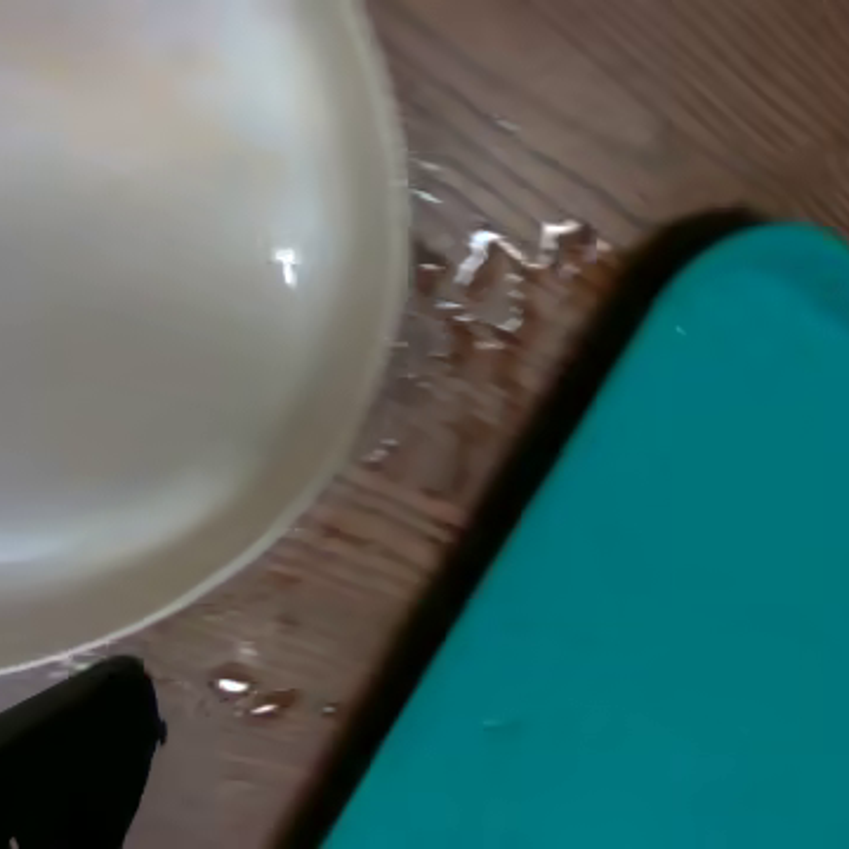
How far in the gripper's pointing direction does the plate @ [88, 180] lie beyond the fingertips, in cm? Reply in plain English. The remaining forward travel before the fingers are even with the plate @ [88, 180] is 10 centimeters.
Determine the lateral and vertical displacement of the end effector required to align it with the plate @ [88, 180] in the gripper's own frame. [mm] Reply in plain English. The sideways and vertical offset from the gripper's axis to the plate @ [88, 180] is 94 millimeters to the left and 48 millimeters up.
